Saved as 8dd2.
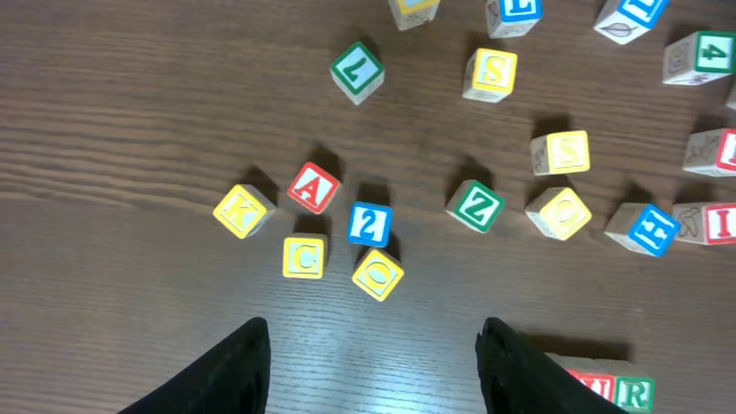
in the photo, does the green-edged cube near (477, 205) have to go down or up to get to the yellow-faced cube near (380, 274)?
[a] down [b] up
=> a
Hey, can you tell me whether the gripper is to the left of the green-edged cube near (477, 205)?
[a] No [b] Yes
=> b
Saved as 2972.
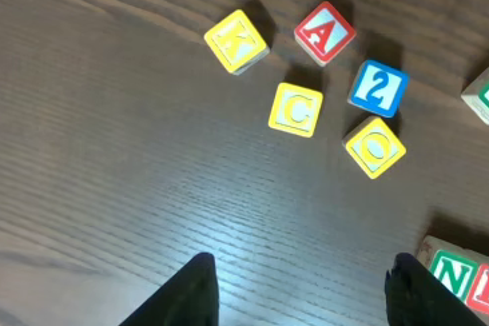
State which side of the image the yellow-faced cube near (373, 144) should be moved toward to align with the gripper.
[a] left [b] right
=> a
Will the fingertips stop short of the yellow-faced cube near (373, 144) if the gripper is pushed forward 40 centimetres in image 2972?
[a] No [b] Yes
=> a
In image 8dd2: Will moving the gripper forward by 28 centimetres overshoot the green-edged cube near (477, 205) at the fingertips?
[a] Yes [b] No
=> a
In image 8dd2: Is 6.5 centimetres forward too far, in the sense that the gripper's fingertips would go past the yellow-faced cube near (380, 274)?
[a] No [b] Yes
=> a
